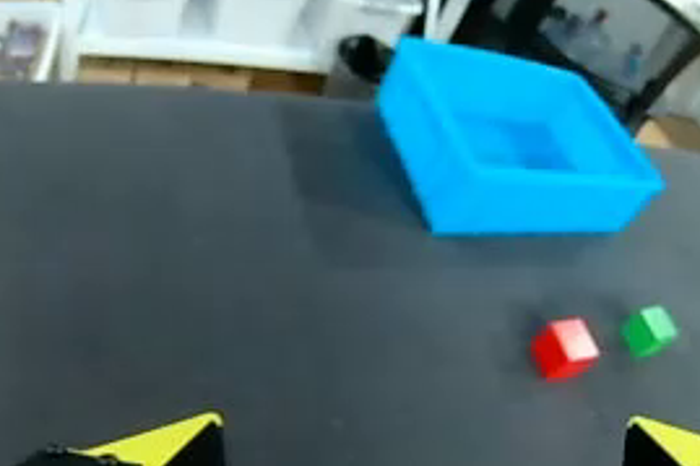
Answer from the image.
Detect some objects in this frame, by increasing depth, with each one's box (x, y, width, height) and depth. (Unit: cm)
1. red cube: [531, 318, 68, 62]; 34.8 cm
2. green cube: [622, 305, 57, 52]; 40.1 cm
3. blue plastic bin: [377, 39, 287, 195]; 52.7 cm
4. cardboard box: [133, 60, 60, 29]; 138.9 cm
5. cardboard box: [190, 65, 62, 26]; 149.3 cm
6. cardboard box: [250, 70, 75, 26]; 166.4 cm

